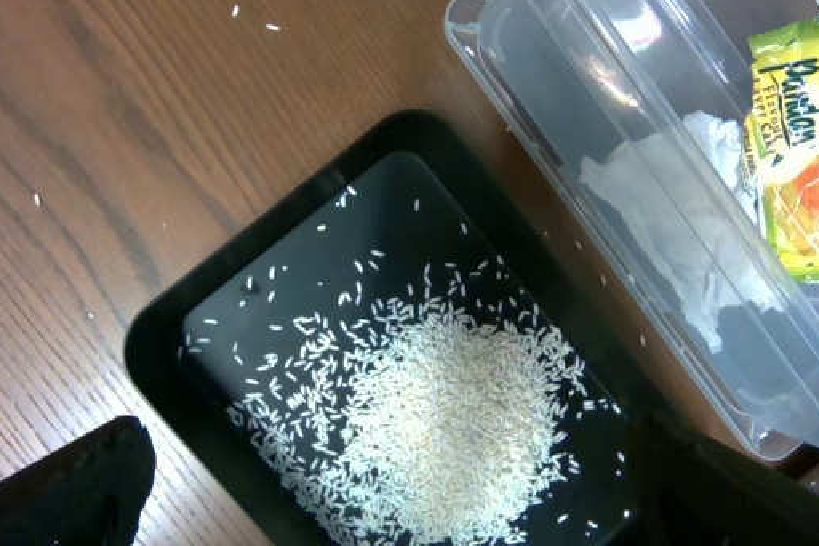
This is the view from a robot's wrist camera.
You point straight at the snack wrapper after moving 8 inches to the right and 1 inch up.
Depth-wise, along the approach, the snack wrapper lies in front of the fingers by 7 inches.
